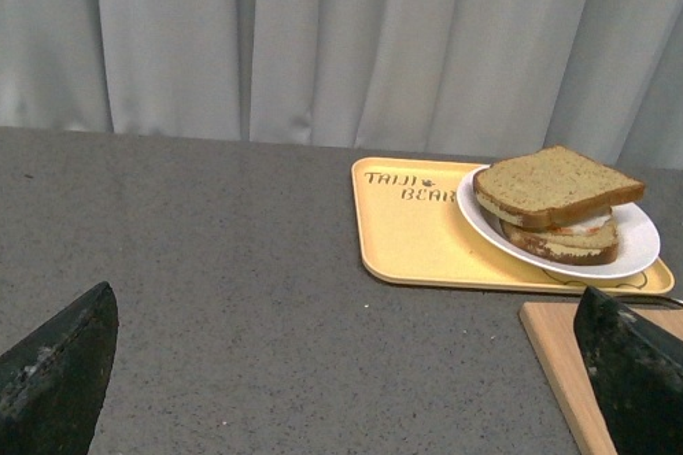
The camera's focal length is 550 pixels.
**Question:** In the real world, how wide is the bread at pixel <549, 188>, in centimeters?
**Answer:** 14.9

**Question:** Checking: how far is the bread at pixel <549, 188> from my camera right now, in centimeters?
**Answer:** 55.3

